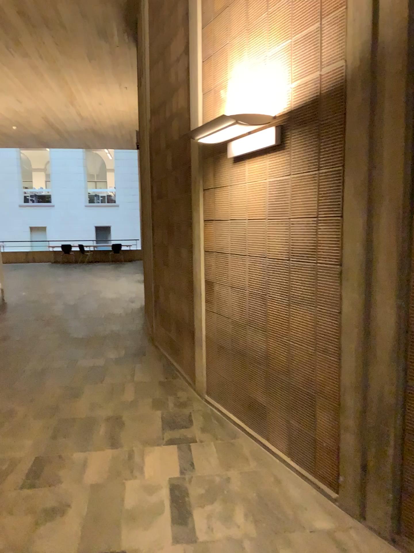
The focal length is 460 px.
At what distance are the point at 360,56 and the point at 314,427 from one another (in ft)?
6.47

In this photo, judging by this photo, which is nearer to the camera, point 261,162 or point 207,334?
point 261,162

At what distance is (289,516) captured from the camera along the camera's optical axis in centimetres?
240

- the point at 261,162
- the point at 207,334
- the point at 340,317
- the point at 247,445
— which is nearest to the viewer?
the point at 340,317

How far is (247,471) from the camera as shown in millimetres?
2844

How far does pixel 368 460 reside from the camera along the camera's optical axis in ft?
7.44

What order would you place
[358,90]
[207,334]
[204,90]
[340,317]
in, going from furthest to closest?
1. [207,334]
2. [204,90]
3. [340,317]
4. [358,90]

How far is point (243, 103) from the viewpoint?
3.12m

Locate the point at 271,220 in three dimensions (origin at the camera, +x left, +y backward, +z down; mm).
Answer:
(-406, -2918, -346)

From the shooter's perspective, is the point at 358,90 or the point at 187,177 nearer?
the point at 358,90

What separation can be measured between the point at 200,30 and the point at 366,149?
2.18 m

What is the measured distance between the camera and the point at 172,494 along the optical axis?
2.60 meters

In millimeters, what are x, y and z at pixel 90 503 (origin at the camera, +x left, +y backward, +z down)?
(649, -2539, 1261)

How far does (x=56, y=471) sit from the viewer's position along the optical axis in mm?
2875

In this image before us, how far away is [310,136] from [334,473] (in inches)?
73.1

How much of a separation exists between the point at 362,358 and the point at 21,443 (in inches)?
95.9

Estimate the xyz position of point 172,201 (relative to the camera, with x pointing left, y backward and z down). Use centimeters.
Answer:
(35, -458, -74)

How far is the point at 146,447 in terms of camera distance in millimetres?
3158

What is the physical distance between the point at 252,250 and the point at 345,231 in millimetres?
946

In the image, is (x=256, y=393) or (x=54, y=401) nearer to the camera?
(x=256, y=393)

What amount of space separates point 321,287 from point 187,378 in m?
2.34

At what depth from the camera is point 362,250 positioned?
2.22 m

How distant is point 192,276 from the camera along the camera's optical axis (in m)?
4.24
